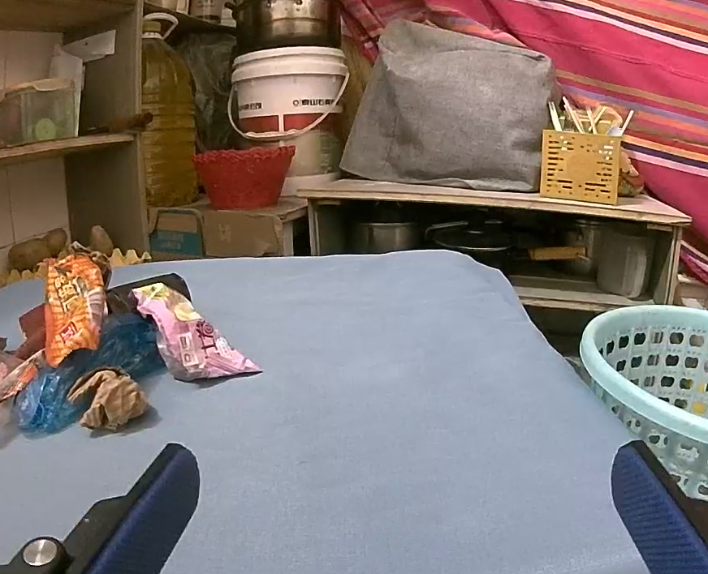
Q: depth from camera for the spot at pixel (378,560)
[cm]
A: 20.5 centimetres
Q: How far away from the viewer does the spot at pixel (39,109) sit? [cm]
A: 78.2 centimetres
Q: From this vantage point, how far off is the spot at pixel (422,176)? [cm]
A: 108.4 centimetres
